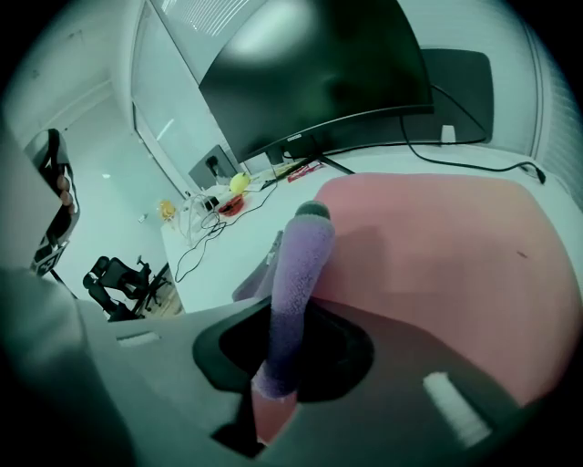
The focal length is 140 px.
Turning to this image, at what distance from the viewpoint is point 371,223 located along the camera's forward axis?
0.174 metres

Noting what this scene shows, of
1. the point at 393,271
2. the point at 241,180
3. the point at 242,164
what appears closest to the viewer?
the point at 393,271

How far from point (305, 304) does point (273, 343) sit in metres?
0.037

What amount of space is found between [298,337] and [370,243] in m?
0.130

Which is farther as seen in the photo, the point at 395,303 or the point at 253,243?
the point at 253,243

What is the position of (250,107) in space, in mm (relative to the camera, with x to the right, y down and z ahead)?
(-117, -364, 322)

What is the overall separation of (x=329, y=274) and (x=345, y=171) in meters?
0.260

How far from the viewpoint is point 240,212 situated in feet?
1.342

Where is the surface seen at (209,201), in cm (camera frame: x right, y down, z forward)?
(-26.9, -9.9, 42.7)

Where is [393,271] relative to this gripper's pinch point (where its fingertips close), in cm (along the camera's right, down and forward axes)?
(11.4, -1.1, 1.3)

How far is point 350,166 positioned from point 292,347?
0.390 metres

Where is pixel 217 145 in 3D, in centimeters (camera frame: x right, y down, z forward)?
(-43.9, -51.5, 70.8)

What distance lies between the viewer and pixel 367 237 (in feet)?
0.531

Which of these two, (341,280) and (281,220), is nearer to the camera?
(341,280)

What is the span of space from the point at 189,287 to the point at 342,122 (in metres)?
0.492

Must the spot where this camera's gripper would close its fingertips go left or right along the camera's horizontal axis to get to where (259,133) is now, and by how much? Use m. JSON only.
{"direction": "left", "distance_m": 0.089}

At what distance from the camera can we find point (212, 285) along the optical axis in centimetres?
23.1

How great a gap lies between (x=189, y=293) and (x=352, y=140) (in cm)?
61.8

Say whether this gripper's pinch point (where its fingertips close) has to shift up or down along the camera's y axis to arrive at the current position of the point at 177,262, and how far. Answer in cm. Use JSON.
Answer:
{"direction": "down", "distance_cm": 5.0}

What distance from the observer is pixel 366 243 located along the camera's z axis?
0.516ft

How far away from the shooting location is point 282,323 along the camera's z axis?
0.273 ft

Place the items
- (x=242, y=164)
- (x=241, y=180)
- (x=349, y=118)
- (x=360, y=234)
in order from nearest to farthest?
1. (x=360, y=234)
2. (x=349, y=118)
3. (x=241, y=180)
4. (x=242, y=164)

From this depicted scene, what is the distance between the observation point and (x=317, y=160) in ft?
1.344

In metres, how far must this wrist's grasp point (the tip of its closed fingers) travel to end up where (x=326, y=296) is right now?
0.056

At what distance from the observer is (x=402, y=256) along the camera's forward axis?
12.4cm

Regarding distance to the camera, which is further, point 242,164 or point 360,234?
point 242,164

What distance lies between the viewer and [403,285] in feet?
0.347
